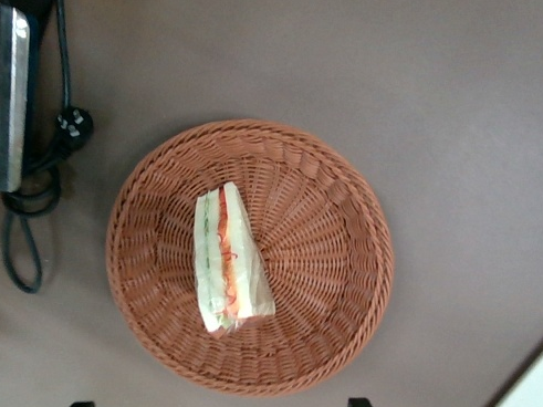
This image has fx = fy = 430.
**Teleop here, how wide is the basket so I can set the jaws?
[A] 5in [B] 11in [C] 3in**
B

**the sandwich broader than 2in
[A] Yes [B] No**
A

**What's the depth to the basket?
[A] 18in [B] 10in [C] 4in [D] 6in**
A

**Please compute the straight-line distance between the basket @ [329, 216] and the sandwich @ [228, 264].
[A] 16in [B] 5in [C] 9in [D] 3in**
B

